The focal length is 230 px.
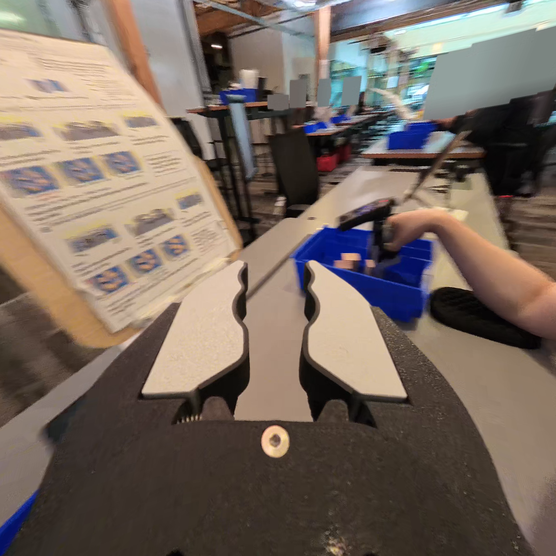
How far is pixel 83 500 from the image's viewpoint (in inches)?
1.62

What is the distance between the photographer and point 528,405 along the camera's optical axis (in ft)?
1.149

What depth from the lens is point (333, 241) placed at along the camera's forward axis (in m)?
0.702

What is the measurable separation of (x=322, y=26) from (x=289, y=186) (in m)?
5.758

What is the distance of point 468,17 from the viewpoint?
4562 millimetres

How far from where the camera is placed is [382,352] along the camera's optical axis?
75mm

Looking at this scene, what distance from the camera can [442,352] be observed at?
435 mm

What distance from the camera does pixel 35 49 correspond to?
33.9 cm

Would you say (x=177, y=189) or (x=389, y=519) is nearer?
(x=389, y=519)

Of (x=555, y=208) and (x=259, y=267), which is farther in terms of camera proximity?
(x=555, y=208)

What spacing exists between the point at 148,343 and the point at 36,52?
1.752 feet

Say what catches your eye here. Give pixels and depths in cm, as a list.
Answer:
- bin (379, 288): 47.5 cm
- grey table (484, 388): 37.5 cm
- instruction board (90, 180): 33.0 cm

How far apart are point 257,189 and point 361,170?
2.617 m

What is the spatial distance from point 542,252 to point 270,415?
265.1cm

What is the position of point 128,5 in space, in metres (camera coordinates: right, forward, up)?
(-1.335, 2.078, 2.423)

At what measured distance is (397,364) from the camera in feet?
0.232

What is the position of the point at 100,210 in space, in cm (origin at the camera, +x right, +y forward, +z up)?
(-25.5, 33.4, 9.7)

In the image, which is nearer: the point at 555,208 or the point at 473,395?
the point at 473,395
